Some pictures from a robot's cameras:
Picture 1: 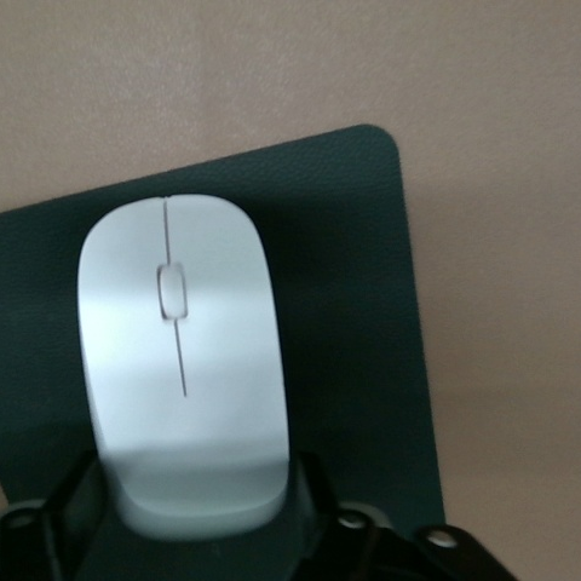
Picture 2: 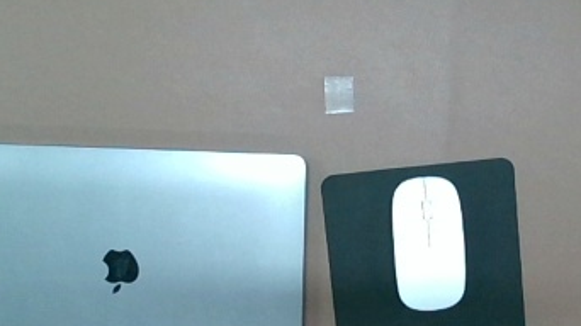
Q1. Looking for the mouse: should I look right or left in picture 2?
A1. right

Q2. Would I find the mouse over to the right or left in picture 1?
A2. left

